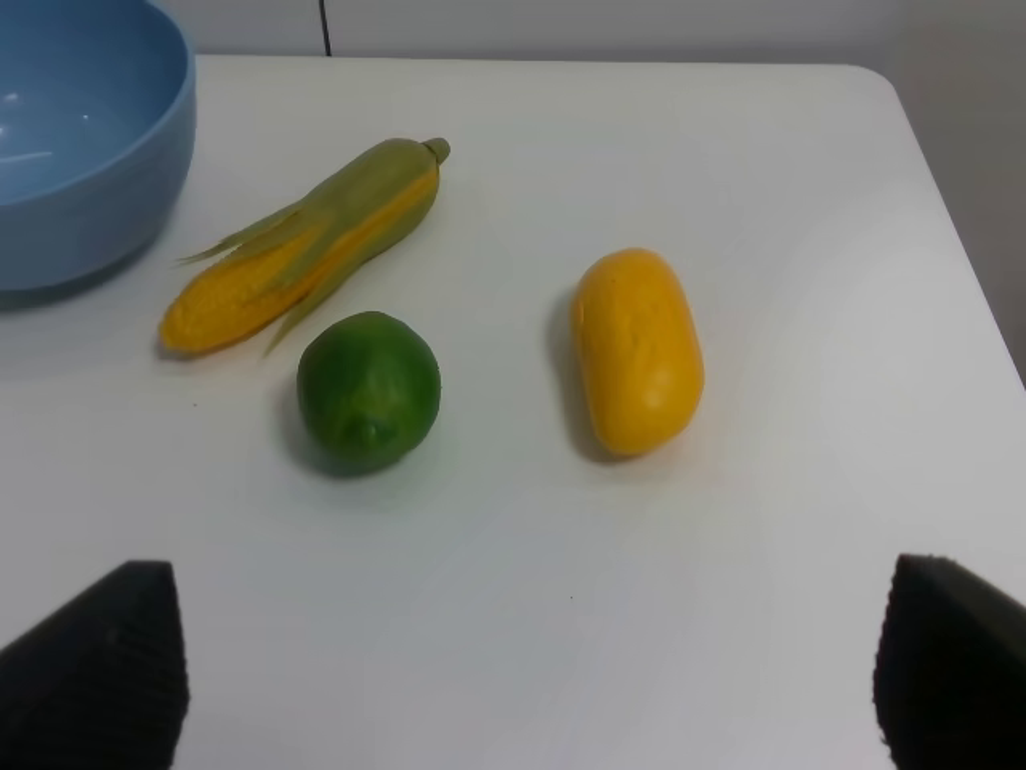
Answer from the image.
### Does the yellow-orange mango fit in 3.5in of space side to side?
Yes

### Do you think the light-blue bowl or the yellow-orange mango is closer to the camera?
Should be the yellow-orange mango.

